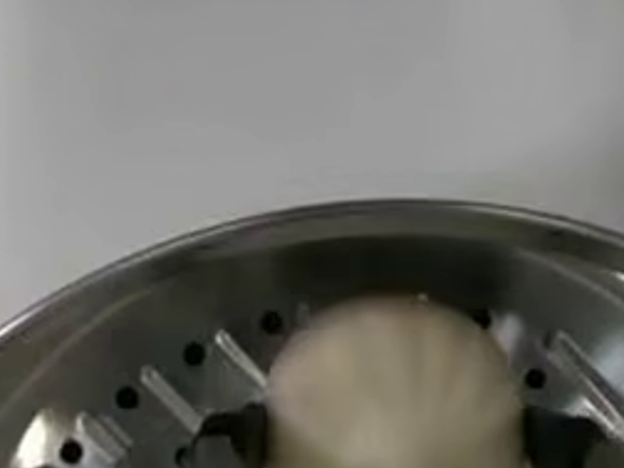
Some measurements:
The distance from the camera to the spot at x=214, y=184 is 15 in.
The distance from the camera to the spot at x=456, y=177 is 15 in.
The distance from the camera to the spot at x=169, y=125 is 15 in.
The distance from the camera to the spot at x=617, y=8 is 16 in.
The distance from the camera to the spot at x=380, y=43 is 15 in.
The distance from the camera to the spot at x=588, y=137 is 15 in.
